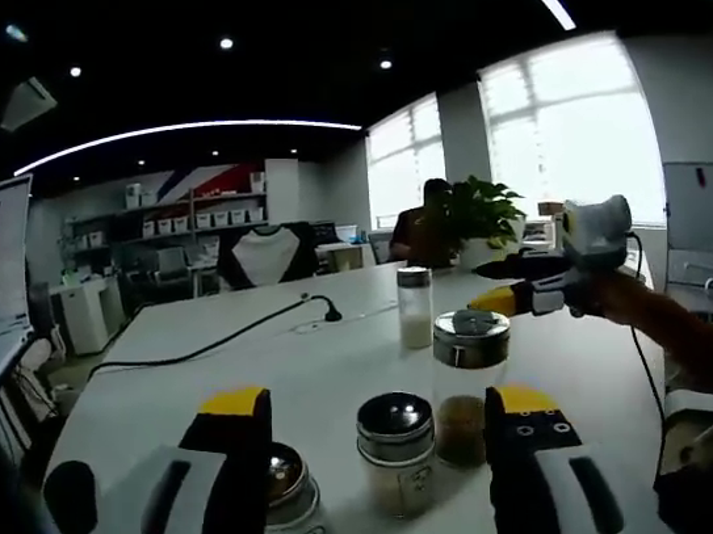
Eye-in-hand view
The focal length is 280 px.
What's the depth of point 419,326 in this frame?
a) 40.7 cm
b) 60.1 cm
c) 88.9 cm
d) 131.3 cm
a) 40.7 cm
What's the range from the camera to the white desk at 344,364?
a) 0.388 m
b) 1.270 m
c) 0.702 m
a) 0.388 m
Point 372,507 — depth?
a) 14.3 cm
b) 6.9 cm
a) 14.3 cm
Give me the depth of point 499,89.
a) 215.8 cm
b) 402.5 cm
a) 215.8 cm
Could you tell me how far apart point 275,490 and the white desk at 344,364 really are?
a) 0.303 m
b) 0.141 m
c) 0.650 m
a) 0.303 m
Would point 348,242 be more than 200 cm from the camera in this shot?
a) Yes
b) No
a) Yes
